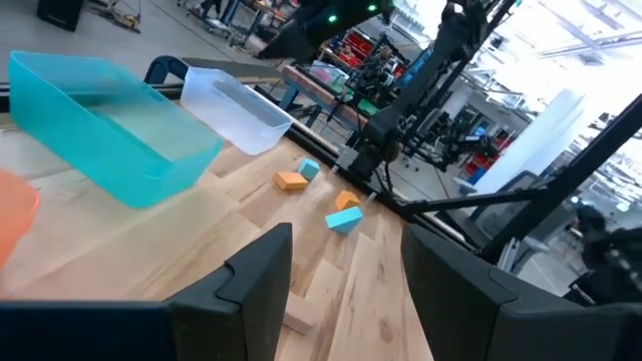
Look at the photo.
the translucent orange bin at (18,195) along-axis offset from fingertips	8.9 cm
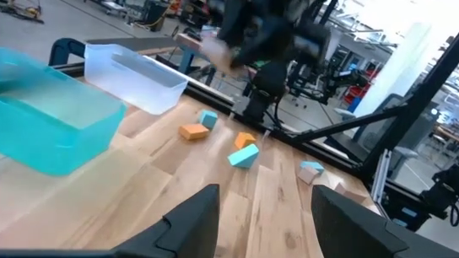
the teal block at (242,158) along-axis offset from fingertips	38.5 cm
